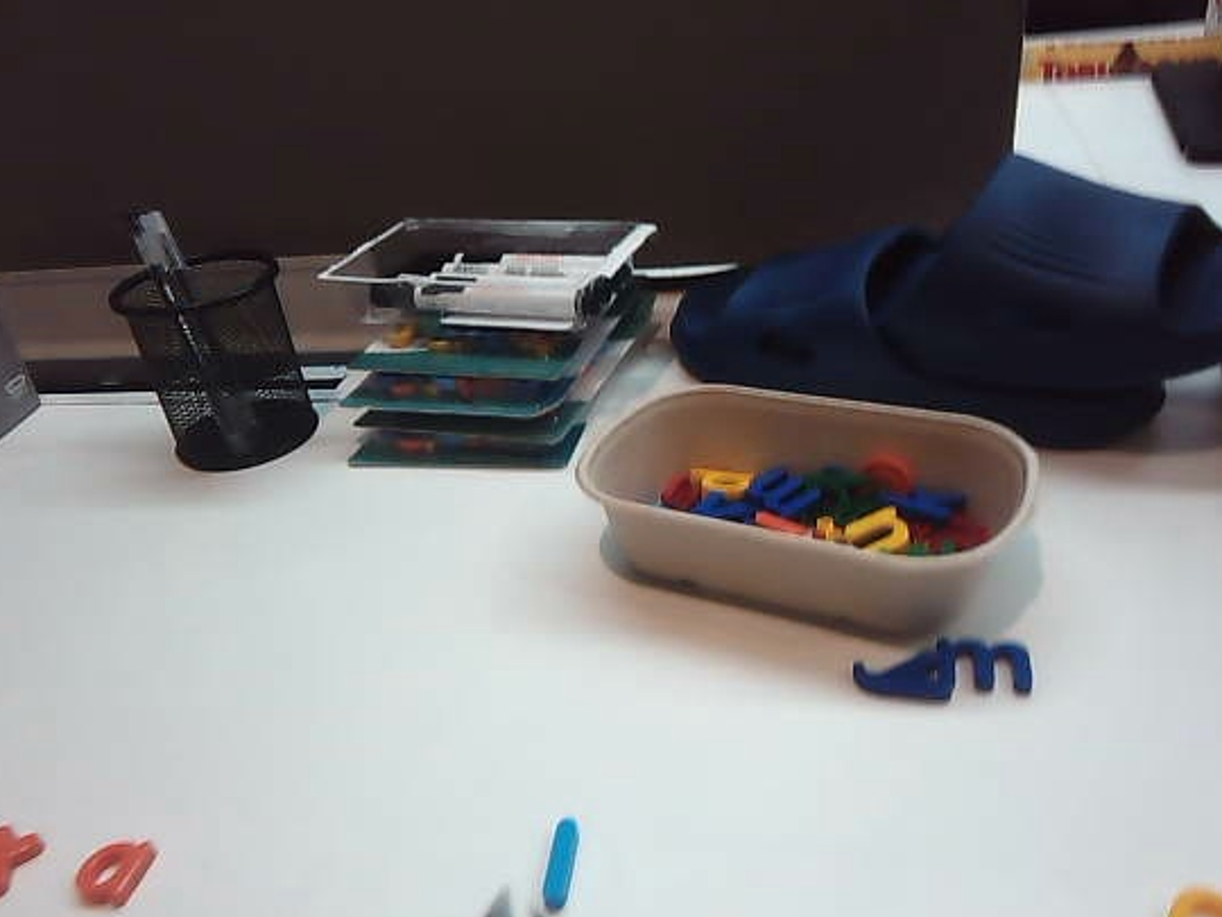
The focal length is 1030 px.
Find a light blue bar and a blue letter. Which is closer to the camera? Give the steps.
Light blue bar: at (562, 866), depth ≈ 33.3 cm
Blue letter: at (947, 671), depth ≈ 38.7 cm
Comparison: 33.3 < 38.7
Answer: light blue bar
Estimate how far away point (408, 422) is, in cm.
58.3
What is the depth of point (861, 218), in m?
0.67
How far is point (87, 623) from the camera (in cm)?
48.4
